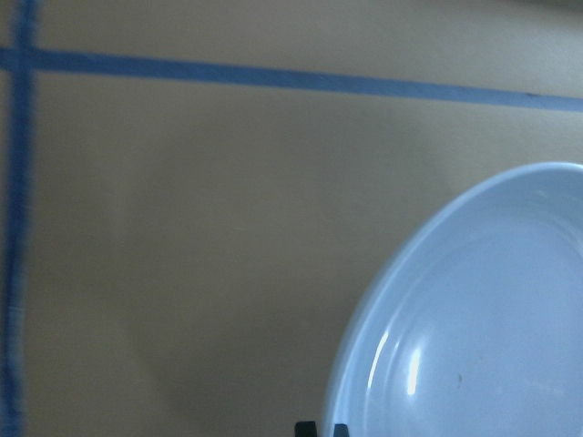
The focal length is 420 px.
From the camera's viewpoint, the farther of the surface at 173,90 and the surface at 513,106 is the surface at 513,106.
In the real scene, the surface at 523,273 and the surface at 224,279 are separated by 5.8 in, point to point.
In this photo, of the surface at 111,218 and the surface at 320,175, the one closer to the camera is the surface at 111,218.
